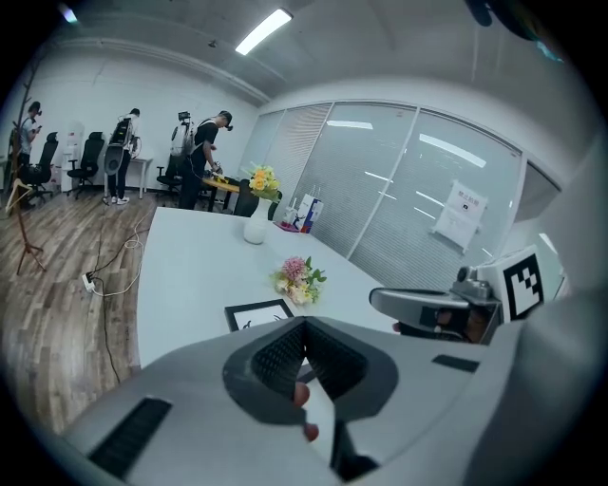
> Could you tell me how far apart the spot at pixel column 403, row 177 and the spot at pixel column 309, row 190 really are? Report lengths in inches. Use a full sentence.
The real-world distance between the spot at pixel column 403, row 177 and the spot at pixel column 309, row 190 is approximately 42.7in.
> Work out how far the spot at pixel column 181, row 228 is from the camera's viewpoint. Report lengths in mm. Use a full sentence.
Along the camera's viewing axis, the spot at pixel column 181, row 228 is 470mm out.
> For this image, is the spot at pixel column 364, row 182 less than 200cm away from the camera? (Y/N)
Y.
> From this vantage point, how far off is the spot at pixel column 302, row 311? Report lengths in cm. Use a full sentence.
The distance between the lens and the spot at pixel column 302, row 311 is 37.6cm.
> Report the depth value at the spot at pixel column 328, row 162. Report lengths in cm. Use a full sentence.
From the viewpoint of this photo, the spot at pixel column 328, row 162 is 158.3cm away.
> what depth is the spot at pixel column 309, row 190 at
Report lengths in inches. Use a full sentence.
The estimated depth of the spot at pixel column 309, row 190 from the camera is 69.5in.
